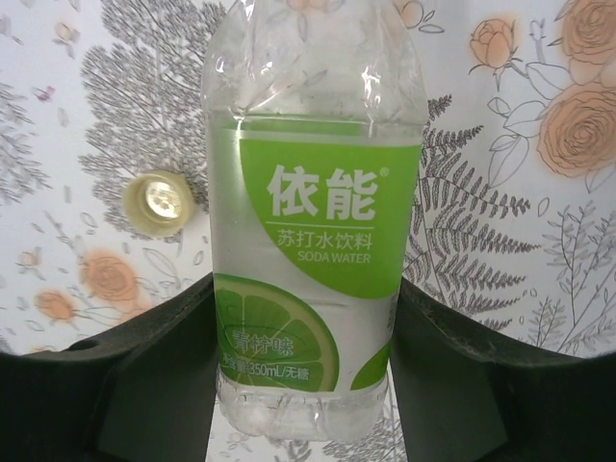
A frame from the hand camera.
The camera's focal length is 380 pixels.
From the camera's viewpoint, the farther of point (x=253, y=270) and point (x=482, y=20) is point (x=482, y=20).
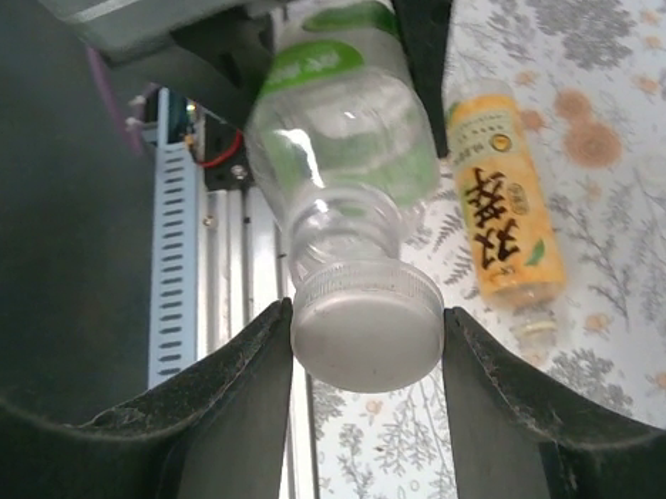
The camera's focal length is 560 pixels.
From the camera's viewpoint, the farther of point (x=639, y=68) and point (x=521, y=481) is point (x=639, y=68).
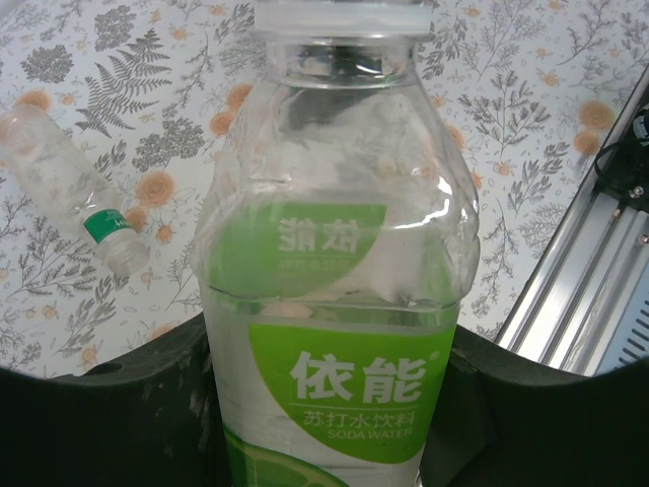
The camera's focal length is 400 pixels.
From the camera's viewpoint, the farther of point (x=553, y=286) and point (x=100, y=110) is point (x=100, y=110).
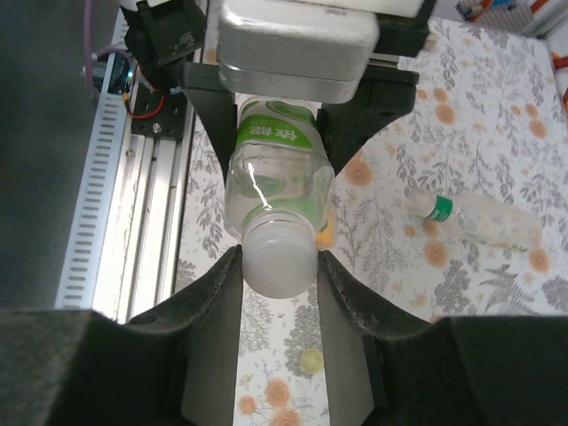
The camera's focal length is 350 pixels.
From the camera's viewpoint, the farther of point (x=367, y=282) and point (x=263, y=38) is point (x=367, y=282).
